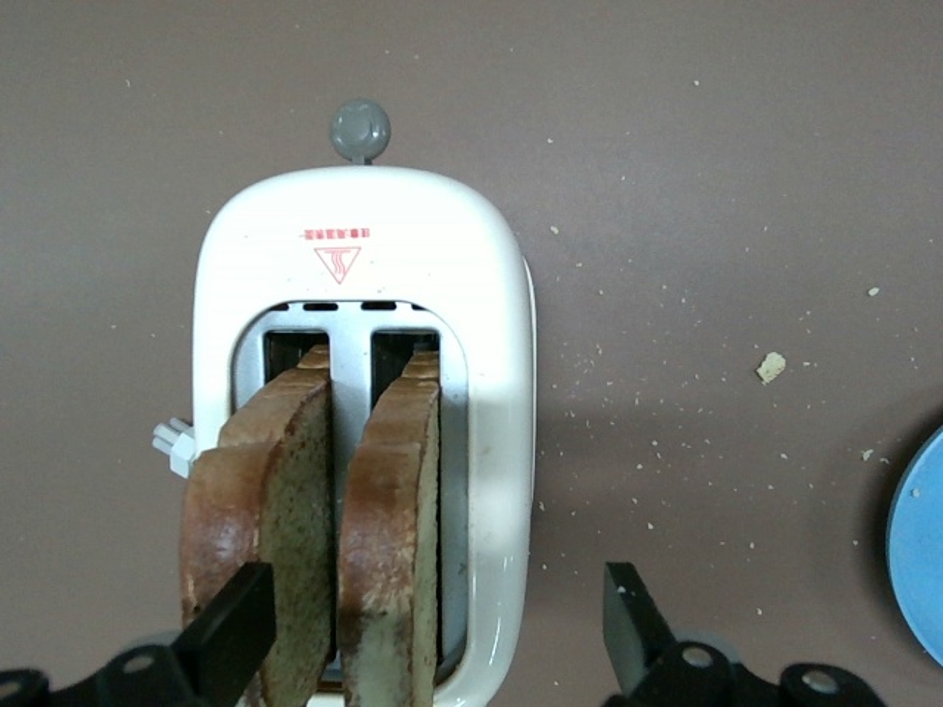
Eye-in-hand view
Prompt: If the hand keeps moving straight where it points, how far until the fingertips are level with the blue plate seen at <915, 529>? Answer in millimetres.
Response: 175 millimeters

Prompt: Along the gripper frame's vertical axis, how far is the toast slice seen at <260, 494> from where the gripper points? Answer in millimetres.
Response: Up 28 millimeters

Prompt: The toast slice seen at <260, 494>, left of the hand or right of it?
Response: Left

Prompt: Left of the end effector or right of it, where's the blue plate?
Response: Right

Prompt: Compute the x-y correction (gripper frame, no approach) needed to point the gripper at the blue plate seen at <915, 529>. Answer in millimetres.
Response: Right 277 millimeters, down 56 millimeters

